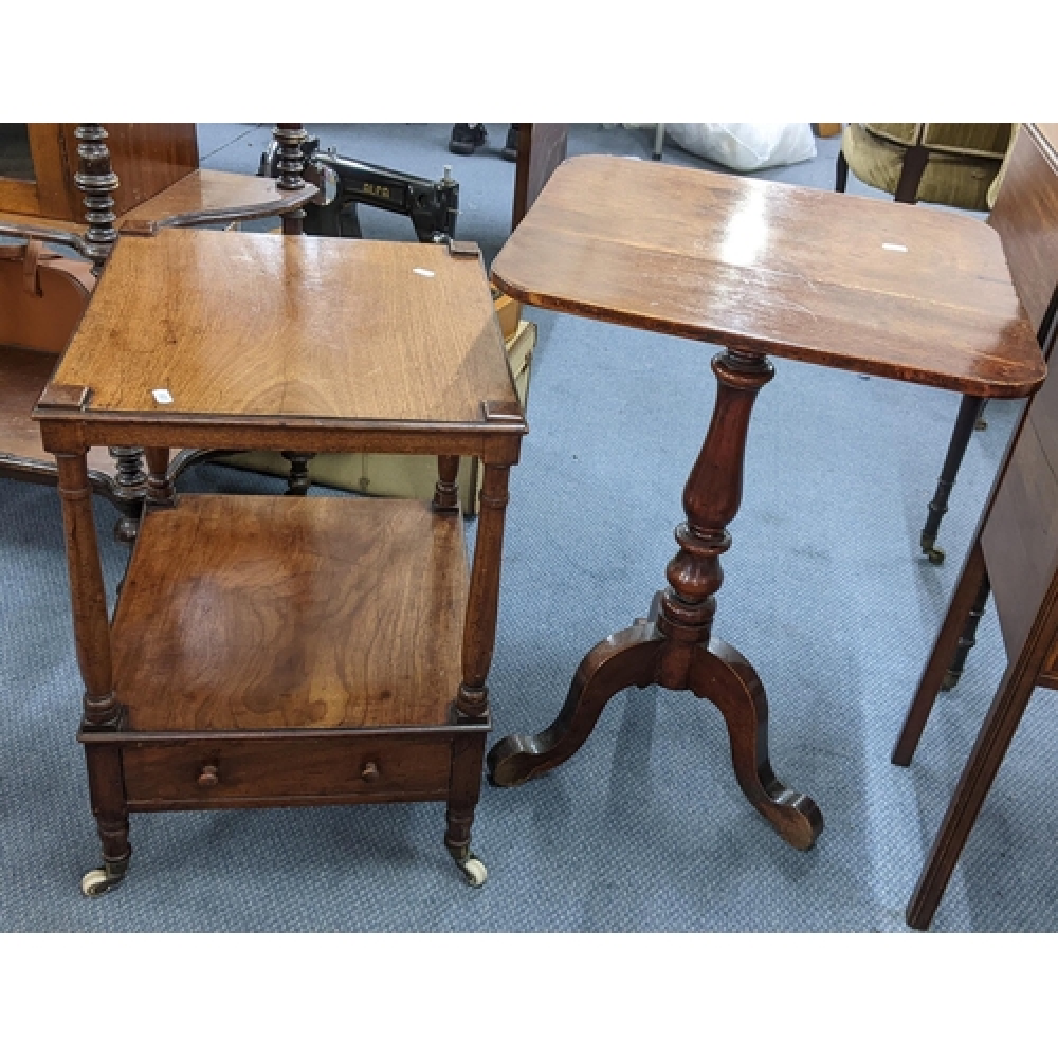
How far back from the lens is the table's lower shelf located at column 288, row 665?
Its depth is about 197.8 cm.
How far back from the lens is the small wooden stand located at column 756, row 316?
Its depth is about 172.5 cm.
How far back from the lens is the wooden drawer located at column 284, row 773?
Its depth is about 193.7 cm.
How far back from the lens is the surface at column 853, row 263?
Its depth is about 184.6 cm.
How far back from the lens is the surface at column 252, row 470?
Its depth is about 273.9 cm.
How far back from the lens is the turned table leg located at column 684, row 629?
Its depth is about 208.5 cm.
